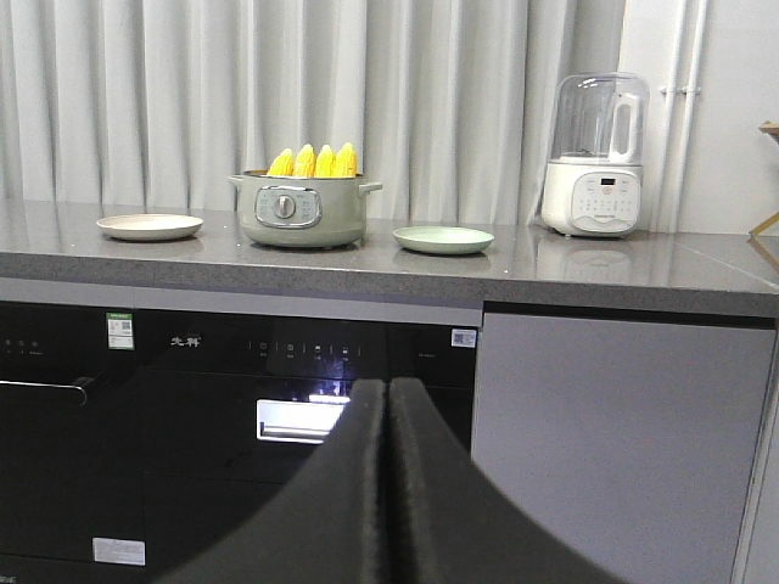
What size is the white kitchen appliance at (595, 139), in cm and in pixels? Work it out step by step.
Actual size ≈ 37.6 cm
Edges: (588, 235), (600, 74)
Apparent size = √((600 - 588)² + (235 - 74)²) = 161 px
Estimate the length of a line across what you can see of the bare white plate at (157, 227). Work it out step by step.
Actual size ≈ 19.5 cm
Edges: (100, 227), (200, 227)
Apparent size = 200 - 100 = 100 px
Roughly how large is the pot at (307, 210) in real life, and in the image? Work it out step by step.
Actual size ≈ 24.9 cm
Edges: (237, 207), (365, 213)
Apparent size = √((365 - 237)² + (213 - 207)²) = 128 px
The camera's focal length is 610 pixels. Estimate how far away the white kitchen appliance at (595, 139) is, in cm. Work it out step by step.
Distance = focal length · actual size / apparent size = 610 · 37.6 / 161 = 142.5 cm
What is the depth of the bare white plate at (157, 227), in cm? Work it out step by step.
Distance = focal length · actual size / apparent size = 610 · 19.5 / 100 = 119.0 cm
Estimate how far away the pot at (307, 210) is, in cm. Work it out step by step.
Distance = focal length · actual size / apparent size = 610 · 24.9 / 128 = 118.7 cm
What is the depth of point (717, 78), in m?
1.45
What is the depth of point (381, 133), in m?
1.61
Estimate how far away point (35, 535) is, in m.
1.16
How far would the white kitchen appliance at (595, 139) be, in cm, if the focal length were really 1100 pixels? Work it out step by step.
Distance = focal length · actual size / apparent size = 1100 · 37.6 / 161 = 256.9 cm
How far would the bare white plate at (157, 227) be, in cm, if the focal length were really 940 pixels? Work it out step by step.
Distance = focal length · actual size / apparent size = 940 · 19.5 / 100 = 183.3 cm
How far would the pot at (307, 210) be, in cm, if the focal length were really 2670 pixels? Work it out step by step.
Distance = focal length · actual size / apparent size = 2670 · 24.9 / 128 = 519.4 cm
